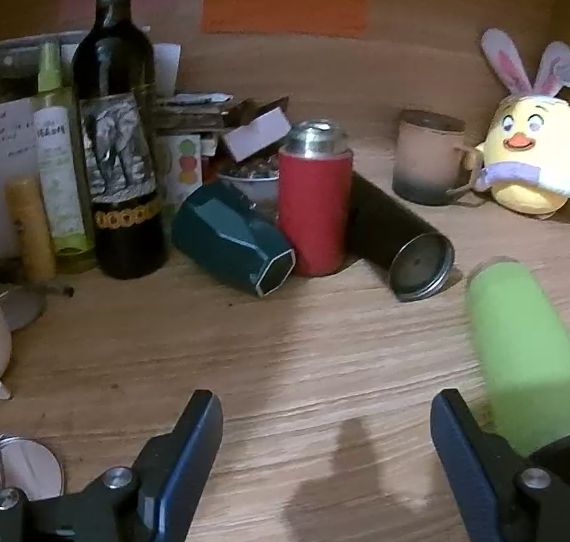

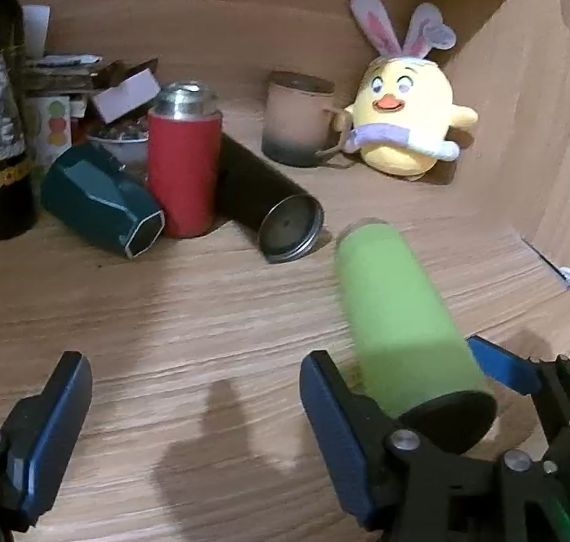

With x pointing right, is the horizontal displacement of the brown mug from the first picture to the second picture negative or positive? Negative
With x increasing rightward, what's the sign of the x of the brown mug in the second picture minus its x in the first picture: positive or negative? Negative
